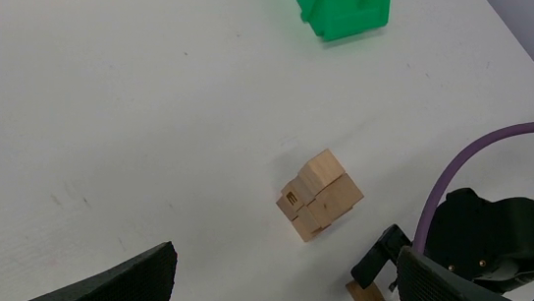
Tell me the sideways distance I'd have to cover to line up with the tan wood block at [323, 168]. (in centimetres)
2.7 cm to the right, more or less.
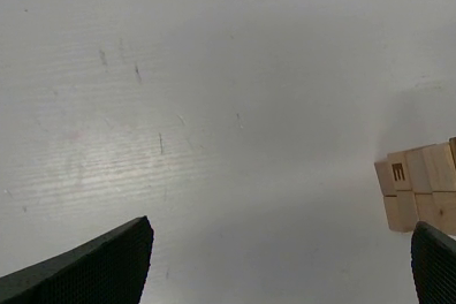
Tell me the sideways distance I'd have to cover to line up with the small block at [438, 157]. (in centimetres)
9.4 cm to the right, more or less.
